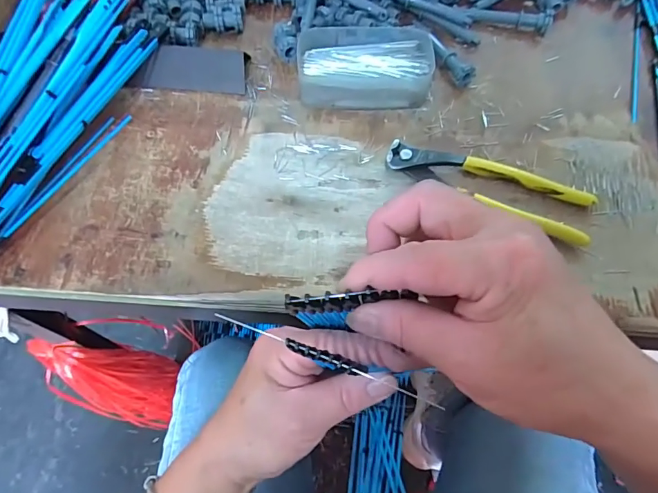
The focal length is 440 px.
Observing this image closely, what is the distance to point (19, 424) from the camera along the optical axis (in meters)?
1.03

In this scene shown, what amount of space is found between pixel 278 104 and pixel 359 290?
274mm

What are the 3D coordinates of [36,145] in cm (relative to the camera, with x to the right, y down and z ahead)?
(-22.7, -7.9, 34.1)

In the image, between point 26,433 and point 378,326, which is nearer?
point 378,326

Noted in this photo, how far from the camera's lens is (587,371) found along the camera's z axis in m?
0.15

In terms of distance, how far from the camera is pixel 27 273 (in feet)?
1.06

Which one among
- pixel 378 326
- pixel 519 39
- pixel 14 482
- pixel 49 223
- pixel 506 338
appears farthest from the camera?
pixel 14 482

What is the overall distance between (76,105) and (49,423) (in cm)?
97.2

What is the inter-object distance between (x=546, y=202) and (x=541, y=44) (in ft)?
0.64

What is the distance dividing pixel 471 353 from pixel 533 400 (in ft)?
0.08

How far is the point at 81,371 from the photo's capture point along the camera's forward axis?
50.8 centimetres

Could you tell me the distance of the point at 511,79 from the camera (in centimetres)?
42.3

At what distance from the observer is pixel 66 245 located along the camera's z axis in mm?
336

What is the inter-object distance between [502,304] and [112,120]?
36.9cm

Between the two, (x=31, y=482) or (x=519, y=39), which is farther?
(x=31, y=482)

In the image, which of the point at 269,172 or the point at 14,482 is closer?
the point at 269,172

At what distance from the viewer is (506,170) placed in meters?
0.35

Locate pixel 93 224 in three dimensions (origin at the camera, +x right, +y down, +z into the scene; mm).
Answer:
(-185, -17, 344)

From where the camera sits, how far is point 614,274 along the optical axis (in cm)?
33.1

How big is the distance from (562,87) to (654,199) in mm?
136

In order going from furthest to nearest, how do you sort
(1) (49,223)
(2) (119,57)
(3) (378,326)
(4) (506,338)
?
(2) (119,57) → (1) (49,223) → (3) (378,326) → (4) (506,338)

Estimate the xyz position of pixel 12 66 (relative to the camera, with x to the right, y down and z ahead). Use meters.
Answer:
(-0.234, -0.133, 0.324)

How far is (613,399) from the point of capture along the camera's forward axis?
0.15 m
